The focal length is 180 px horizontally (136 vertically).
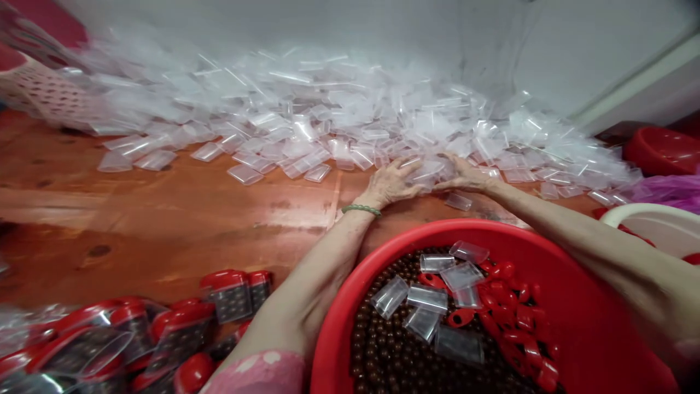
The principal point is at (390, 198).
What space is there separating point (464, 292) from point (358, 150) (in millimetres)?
396

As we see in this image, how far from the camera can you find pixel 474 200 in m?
0.398

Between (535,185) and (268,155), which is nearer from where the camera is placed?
(268,155)

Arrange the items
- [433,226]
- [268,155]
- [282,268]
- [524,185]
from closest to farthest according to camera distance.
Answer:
[433,226] < [282,268] < [268,155] < [524,185]

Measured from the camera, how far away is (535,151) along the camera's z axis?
45.6cm

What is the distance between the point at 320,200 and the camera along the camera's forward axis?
34.1 cm

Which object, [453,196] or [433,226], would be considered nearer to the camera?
[433,226]

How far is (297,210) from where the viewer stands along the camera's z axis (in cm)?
32.4

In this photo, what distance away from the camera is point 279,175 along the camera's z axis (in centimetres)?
35.5

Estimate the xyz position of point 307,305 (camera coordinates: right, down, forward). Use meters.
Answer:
(-0.086, 0.147, 0.183)

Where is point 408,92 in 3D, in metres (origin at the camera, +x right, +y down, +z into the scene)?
(0.040, -0.325, 0.407)

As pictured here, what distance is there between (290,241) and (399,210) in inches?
8.02

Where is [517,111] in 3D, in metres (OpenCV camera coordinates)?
(0.332, -0.303, 0.461)

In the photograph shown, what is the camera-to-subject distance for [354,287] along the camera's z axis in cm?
17.1

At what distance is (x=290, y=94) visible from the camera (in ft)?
1.235

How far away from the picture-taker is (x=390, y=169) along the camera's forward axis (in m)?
0.316

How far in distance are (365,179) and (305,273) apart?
9.78 inches

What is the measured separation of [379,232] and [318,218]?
0.115 meters

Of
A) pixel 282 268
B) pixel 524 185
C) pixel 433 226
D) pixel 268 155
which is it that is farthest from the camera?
pixel 524 185

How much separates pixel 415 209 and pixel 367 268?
7.95 inches

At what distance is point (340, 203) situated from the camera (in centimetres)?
34.2

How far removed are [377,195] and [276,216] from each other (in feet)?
0.616
